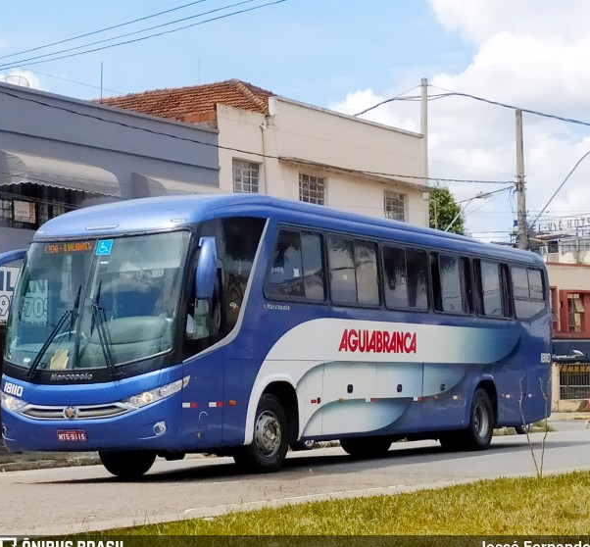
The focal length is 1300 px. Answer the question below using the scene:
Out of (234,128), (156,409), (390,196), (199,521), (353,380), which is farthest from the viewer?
(390,196)

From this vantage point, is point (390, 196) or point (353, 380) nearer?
point (353, 380)

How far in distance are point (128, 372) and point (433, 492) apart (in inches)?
162

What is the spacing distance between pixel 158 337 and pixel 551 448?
10667 mm

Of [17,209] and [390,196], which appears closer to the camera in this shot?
[17,209]

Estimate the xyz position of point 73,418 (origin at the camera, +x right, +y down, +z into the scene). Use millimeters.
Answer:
(-2593, 1696, 15187)

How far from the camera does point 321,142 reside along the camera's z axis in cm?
3735

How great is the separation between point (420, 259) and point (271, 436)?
507 cm

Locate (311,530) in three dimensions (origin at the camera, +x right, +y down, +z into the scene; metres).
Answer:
(0.12, 1.98, 9.99)

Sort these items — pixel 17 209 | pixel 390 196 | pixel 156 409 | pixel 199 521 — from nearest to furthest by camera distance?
1. pixel 199 521
2. pixel 156 409
3. pixel 17 209
4. pixel 390 196

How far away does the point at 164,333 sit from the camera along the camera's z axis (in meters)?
15.1

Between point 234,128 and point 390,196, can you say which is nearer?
point 234,128

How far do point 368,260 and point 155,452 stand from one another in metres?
4.80

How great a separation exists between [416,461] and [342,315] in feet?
9.61

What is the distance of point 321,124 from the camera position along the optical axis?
37415mm

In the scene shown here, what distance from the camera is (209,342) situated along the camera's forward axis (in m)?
15.6

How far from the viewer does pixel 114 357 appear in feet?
49.7

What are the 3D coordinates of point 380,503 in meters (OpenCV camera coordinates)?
(0.78, 2.10, 11.82)

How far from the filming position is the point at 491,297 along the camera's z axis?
22882mm

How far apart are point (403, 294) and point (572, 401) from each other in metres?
33.6

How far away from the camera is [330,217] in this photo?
60.2 feet

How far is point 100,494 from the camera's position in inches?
554

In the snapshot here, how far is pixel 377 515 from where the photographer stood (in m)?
11.0
